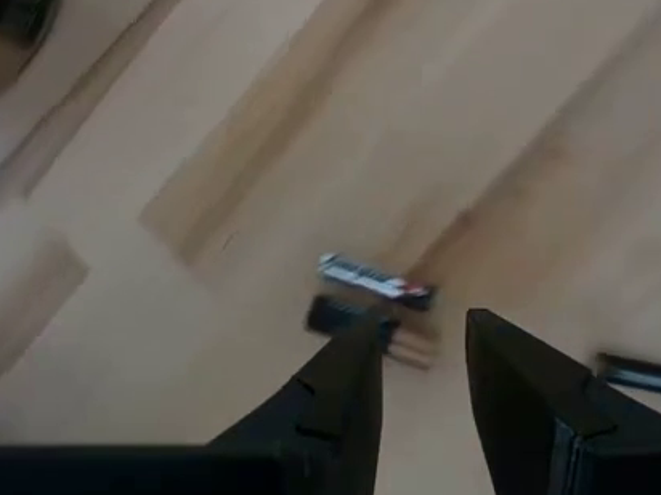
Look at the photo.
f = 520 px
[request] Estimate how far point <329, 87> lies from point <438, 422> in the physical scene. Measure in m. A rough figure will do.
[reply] Approximately 0.14 m.
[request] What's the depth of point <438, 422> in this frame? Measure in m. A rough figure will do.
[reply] Approximately 0.20 m.
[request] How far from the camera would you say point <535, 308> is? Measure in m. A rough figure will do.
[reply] Approximately 0.19 m.
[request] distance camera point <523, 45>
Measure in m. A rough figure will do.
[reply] Approximately 0.18 m.
